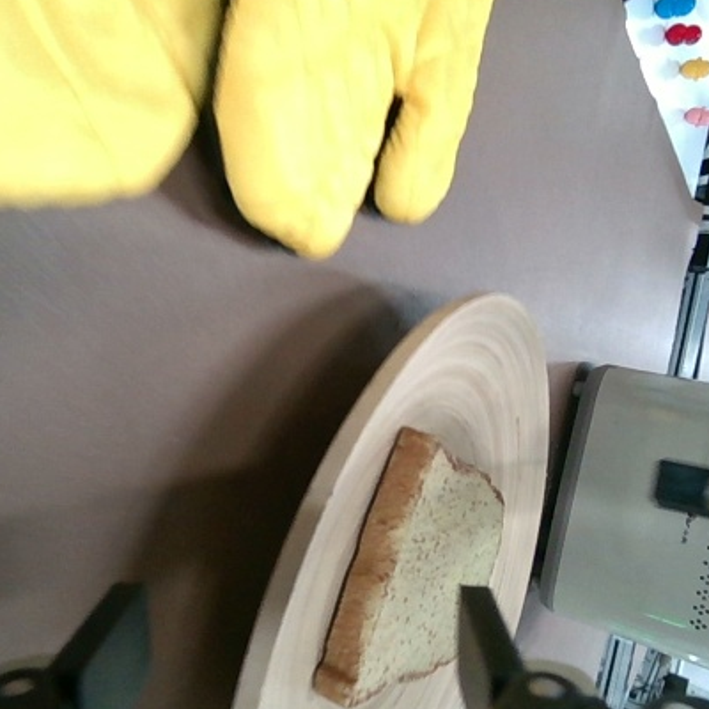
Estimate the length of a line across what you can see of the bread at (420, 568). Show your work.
Actual span ≈ 8.1 cm
Endpoints: (378, 692), (456, 462)
Span in the image = √((456 − 378)² + (692 − 462)²) = 243 px
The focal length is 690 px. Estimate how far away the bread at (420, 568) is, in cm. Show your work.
Distance = focal length × actual span ÷ span in the image = 690 × 8.1 ÷ 243 = 23.0 cm
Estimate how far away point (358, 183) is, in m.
0.221
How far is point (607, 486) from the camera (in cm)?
59.1
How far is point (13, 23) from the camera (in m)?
0.127
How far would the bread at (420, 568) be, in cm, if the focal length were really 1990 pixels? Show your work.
Distance = focal length × actual span ÷ span in the image = 1990 × 8.1 ÷ 243 = 66.3 cm
